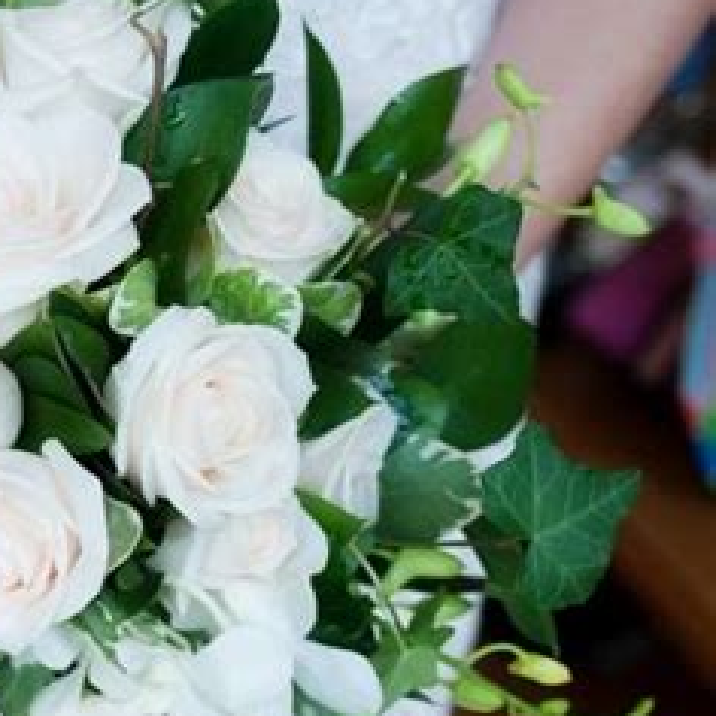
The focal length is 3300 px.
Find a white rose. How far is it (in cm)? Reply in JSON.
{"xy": [7, 213], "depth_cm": 90.0}
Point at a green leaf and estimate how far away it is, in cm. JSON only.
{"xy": [556, 517], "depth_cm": 97.4}
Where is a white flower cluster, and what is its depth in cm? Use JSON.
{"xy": [43, 505], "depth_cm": 89.5}
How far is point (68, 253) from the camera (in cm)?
90.0
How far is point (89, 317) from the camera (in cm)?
93.7
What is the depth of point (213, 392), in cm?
90.6
